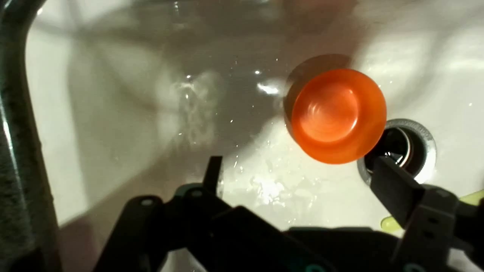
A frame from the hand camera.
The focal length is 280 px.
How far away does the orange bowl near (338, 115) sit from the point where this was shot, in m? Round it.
Roughly 0.38 m.

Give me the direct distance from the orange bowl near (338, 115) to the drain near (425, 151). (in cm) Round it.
Approximately 13 cm.

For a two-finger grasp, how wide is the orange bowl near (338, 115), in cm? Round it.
I'd estimate 12 cm.

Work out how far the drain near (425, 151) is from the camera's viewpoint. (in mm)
Around 385 mm.

